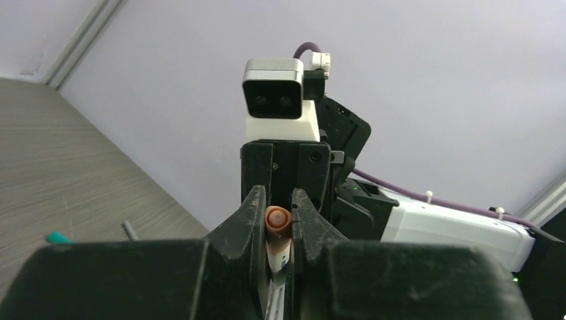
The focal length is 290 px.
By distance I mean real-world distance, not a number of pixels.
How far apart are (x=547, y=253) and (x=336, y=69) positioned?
483 millimetres

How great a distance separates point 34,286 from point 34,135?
2.035ft

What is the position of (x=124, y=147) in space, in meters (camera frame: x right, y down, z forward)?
(-0.383, -0.036, 0.694)

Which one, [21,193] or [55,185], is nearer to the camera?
[21,193]

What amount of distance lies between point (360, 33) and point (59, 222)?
0.649 meters

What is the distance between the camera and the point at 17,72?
58.5cm

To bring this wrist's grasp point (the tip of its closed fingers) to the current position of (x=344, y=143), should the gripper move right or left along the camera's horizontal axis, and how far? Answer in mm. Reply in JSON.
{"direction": "right", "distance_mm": 64}

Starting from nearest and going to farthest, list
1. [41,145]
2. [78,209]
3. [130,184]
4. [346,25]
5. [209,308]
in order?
[209,308]
[78,209]
[41,145]
[130,184]
[346,25]

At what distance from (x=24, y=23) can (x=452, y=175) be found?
0.907 metres

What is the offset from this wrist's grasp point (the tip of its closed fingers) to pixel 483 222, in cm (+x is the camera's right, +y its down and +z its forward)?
(22.5, 4.9, 16.7)

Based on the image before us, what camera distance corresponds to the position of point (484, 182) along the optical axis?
2.051 feet

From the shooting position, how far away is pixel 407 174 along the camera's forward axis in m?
0.642

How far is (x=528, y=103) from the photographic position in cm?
60.2

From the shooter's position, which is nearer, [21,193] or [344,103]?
[21,193]

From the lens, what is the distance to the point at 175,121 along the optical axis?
2.261ft

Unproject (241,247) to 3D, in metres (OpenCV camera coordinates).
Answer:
(-0.011, 0.022, 0.076)

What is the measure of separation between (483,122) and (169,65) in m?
0.720

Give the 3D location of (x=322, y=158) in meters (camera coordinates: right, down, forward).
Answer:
(0.029, -0.003, 0.208)

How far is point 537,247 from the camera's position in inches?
12.31

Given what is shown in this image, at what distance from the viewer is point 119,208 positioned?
0.513m

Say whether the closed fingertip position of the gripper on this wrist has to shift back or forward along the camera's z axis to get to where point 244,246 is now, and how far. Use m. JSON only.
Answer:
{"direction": "back", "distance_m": 0.073}

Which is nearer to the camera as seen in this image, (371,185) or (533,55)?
(371,185)

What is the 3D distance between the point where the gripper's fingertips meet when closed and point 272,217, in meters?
0.043

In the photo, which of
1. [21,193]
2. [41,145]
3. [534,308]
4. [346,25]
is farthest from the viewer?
[346,25]

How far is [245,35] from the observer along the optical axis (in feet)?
2.158

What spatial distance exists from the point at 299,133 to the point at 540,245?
305 mm

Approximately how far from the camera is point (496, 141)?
615 mm
